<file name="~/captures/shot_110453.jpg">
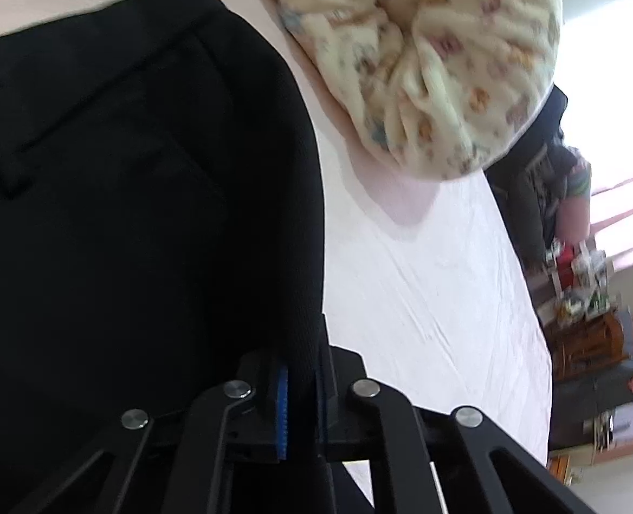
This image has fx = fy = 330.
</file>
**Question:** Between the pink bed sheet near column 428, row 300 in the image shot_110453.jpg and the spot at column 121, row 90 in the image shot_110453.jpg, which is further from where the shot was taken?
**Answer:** the pink bed sheet near column 428, row 300 in the image shot_110453.jpg

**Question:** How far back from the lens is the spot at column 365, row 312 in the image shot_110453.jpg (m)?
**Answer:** roughly 0.249 metres

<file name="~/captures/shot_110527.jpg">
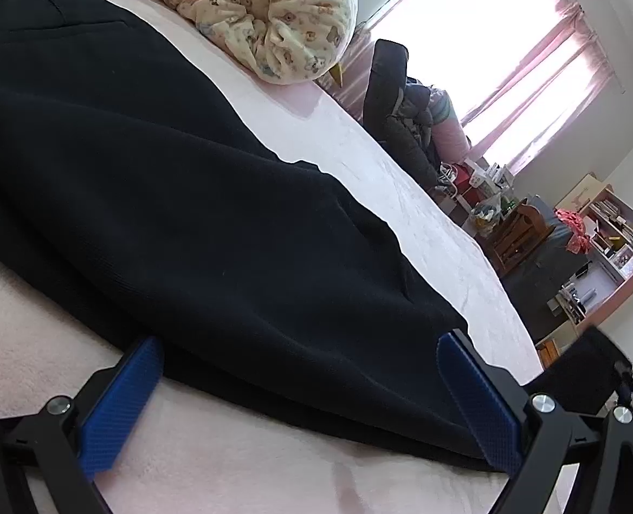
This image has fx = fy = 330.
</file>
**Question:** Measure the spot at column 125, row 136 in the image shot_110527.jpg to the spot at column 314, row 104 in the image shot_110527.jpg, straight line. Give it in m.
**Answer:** roughly 0.743 metres

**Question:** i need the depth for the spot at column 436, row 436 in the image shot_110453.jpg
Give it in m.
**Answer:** roughly 0.069 metres

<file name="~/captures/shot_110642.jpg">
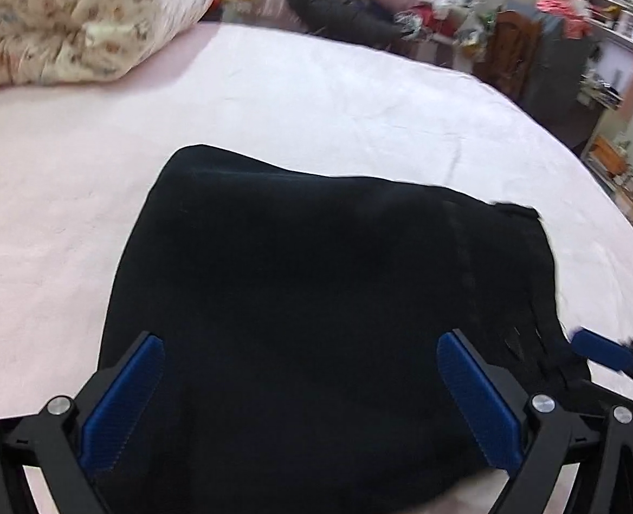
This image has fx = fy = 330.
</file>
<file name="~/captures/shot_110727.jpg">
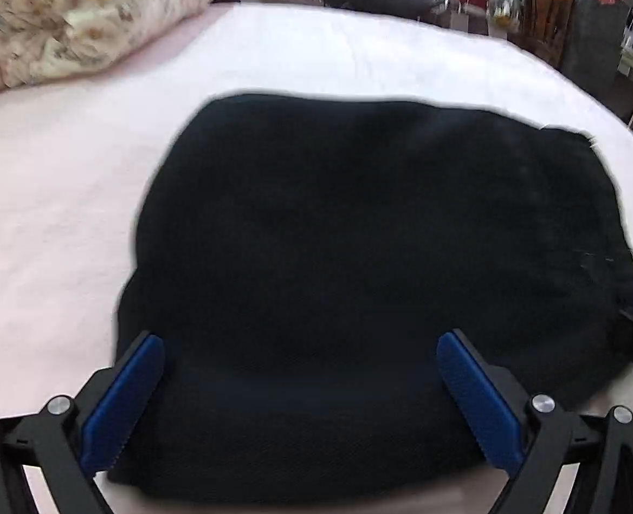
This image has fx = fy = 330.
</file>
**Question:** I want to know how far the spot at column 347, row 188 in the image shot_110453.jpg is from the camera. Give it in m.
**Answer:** roughly 0.275 metres

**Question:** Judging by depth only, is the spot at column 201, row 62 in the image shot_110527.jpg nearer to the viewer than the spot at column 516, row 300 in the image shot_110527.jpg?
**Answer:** yes

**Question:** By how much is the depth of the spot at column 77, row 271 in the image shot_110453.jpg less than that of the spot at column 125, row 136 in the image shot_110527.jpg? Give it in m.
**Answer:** 0.025 metres

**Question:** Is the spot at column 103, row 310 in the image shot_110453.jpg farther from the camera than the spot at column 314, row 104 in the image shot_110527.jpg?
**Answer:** no

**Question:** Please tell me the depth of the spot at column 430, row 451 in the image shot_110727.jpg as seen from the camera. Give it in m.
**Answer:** roughly 0.097 metres

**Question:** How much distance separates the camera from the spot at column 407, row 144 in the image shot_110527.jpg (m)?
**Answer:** roughly 1.595 metres

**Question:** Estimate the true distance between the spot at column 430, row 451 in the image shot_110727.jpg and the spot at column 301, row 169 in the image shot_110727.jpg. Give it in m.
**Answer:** roughly 0.131 metres

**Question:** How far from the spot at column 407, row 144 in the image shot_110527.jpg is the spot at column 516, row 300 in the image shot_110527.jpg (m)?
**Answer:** roughly 1.231 metres

